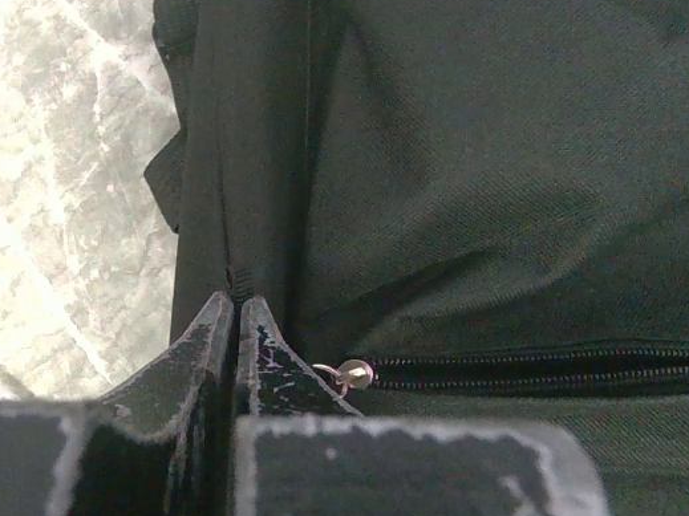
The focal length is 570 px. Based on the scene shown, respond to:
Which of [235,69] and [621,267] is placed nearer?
[235,69]

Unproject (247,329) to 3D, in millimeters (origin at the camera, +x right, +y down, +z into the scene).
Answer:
(-20, 14, 114)

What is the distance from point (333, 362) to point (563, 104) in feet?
0.351

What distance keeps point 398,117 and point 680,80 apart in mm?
79

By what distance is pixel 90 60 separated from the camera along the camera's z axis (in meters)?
0.230

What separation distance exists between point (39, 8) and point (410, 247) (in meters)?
0.186

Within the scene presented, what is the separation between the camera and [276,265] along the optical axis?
6.93 inches

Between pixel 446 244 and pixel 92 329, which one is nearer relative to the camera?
pixel 446 244

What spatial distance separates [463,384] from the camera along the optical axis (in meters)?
0.199

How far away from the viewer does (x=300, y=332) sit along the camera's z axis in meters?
0.191

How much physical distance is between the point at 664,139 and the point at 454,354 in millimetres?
89

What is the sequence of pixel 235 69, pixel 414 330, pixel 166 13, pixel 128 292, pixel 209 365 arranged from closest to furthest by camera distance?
1. pixel 209 365
2. pixel 235 69
3. pixel 414 330
4. pixel 166 13
5. pixel 128 292

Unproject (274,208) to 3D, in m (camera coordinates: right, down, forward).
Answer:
(-0.022, -0.015, 0.175)

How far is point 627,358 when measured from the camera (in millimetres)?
203

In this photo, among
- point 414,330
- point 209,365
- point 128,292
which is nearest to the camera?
point 209,365

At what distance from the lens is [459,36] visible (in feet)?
0.579

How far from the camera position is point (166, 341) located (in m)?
0.248

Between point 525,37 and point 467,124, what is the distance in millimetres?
30

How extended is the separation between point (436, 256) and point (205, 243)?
0.073 metres

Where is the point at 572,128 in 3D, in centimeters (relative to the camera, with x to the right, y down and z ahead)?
(6.6, -3.8, 17.7)

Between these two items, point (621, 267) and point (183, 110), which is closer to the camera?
point (621, 267)

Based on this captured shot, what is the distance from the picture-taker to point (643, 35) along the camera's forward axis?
0.574ft

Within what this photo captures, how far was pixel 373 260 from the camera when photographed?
184 millimetres
